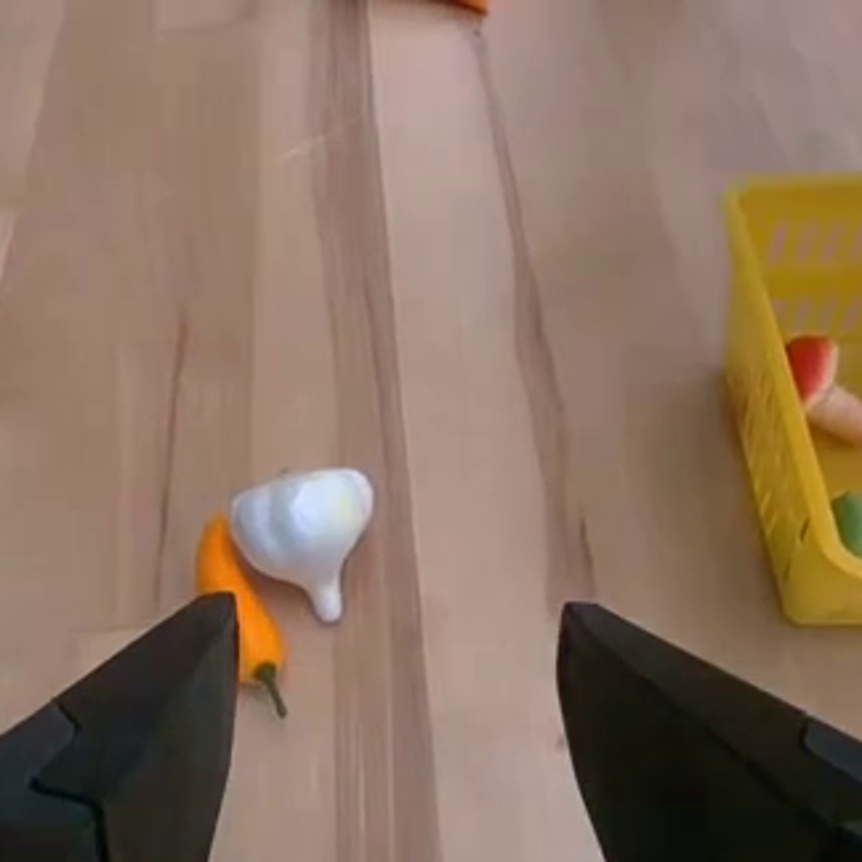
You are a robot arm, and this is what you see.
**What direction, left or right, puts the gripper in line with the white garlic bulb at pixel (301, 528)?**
Left.

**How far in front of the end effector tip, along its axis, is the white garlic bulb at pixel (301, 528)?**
10.1 cm.

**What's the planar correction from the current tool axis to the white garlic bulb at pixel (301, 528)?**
Left by 1.7 cm and down by 2.9 cm.

